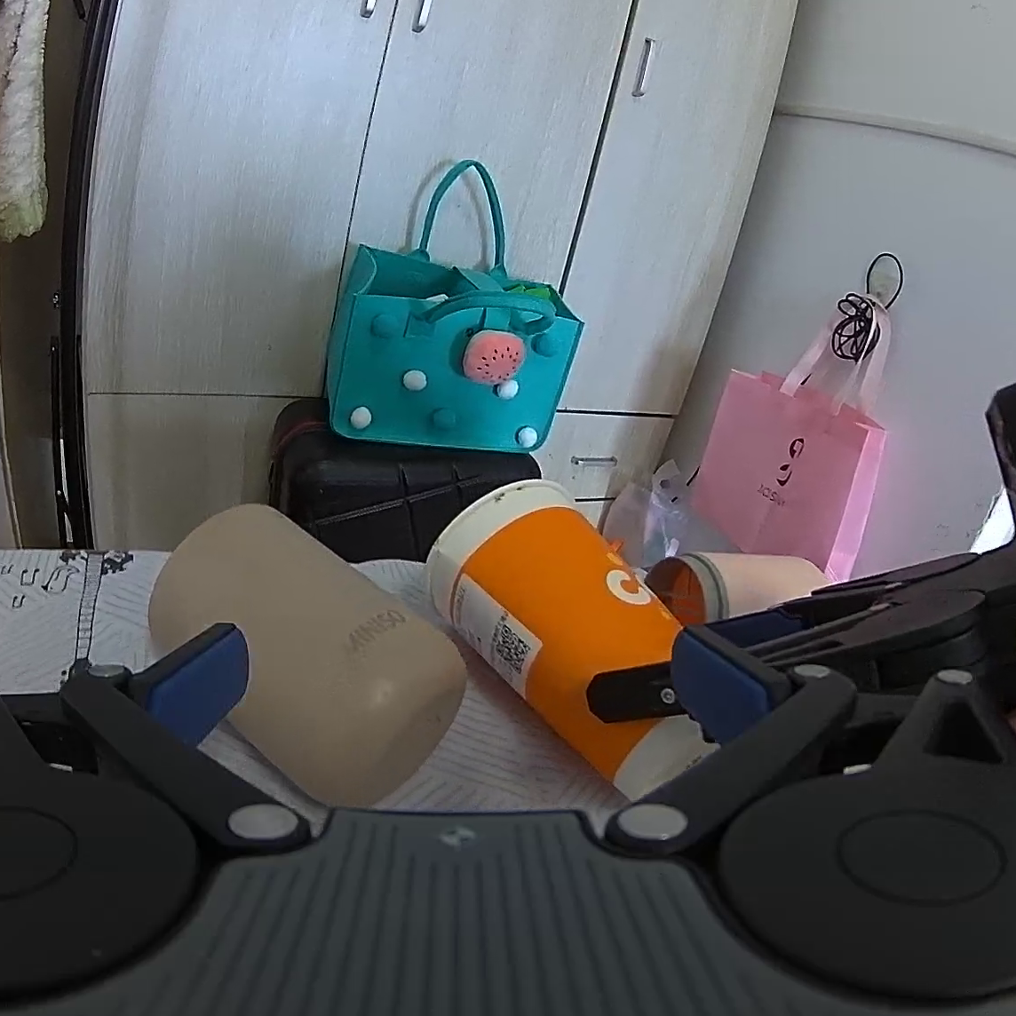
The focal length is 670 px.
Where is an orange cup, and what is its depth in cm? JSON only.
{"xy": [521, 574], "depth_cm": 27.7}
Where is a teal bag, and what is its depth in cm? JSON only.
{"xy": [442, 358], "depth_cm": 76.8}
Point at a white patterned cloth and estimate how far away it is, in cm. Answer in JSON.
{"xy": [12, 618], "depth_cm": 24.6}
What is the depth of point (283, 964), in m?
0.04
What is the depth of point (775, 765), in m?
0.07
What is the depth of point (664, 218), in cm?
99.9
